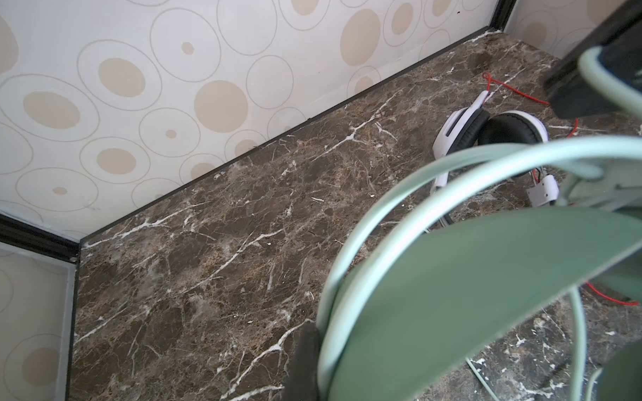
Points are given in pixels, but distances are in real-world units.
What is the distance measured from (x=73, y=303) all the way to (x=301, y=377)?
0.615m

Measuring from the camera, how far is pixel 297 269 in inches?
15.56

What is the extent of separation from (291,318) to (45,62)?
48.5 centimetres

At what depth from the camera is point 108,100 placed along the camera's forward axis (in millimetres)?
397

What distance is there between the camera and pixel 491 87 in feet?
1.709

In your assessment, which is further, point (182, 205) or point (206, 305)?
point (182, 205)

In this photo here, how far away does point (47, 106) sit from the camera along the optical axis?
0.367 m

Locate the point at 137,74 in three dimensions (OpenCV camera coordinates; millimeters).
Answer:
(-299, -192, 393)

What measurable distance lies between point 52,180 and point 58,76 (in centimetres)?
19.3

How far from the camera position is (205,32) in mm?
397

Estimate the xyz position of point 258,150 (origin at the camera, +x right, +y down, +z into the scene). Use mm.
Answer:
(-147, -110, 559)

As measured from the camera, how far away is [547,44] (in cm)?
59.7

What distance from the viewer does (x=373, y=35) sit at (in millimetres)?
538

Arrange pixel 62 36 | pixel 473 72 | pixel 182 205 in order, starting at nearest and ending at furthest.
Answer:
pixel 62 36 → pixel 182 205 → pixel 473 72

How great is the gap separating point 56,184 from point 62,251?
0.505 feet

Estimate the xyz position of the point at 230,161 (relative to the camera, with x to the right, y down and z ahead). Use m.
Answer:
(-0.213, -0.085, 0.565)

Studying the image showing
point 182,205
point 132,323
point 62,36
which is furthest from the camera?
point 182,205

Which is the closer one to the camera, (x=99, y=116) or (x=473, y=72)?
(x=99, y=116)

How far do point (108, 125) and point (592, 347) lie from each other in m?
0.775

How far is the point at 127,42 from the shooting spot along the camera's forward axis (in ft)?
1.186

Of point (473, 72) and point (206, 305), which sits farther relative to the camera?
point (473, 72)

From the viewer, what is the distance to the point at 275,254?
1.363 ft

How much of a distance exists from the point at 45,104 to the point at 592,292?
2.692ft
